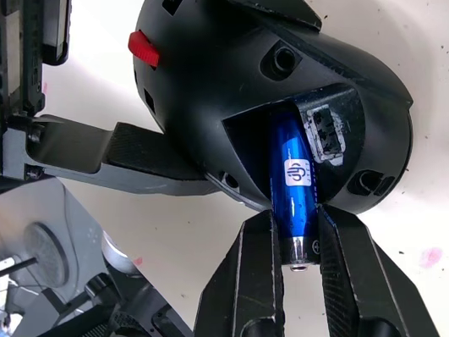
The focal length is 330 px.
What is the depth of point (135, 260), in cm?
18.1
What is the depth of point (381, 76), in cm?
8.9
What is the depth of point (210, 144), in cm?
10.2
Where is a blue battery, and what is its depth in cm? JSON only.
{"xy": [293, 191], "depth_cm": 9.7}
